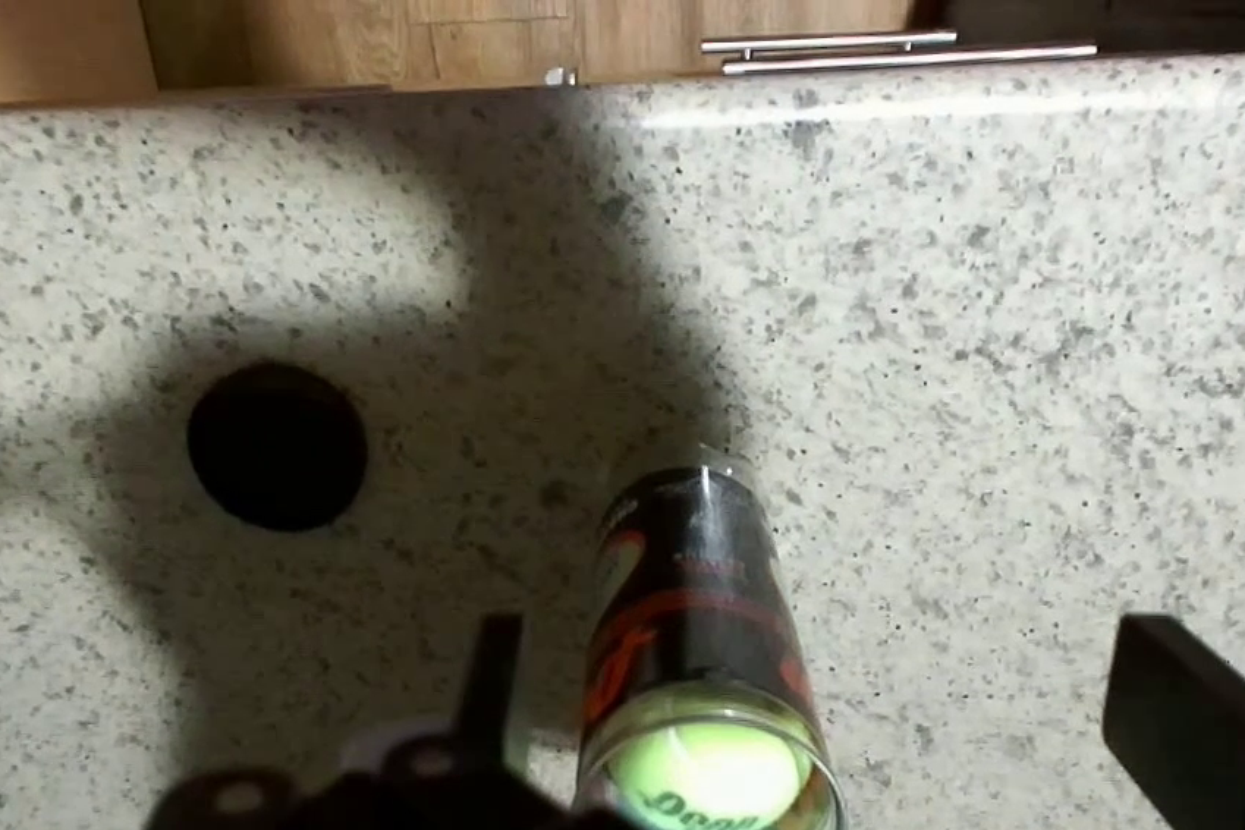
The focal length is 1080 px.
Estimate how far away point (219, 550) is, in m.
0.495
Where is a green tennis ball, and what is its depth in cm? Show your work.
Pixel: (711, 775)
Edges: (613, 781), (805, 781)
Size in pixels = 805 − 613 = 192 px
Actual size ≈ 5.5 cm
Distance from the camera = focal length × actual size / size in pixels = 1080 × 5.5 / 192 = 30.9 cm
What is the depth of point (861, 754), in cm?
55.6
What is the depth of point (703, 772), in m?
0.306
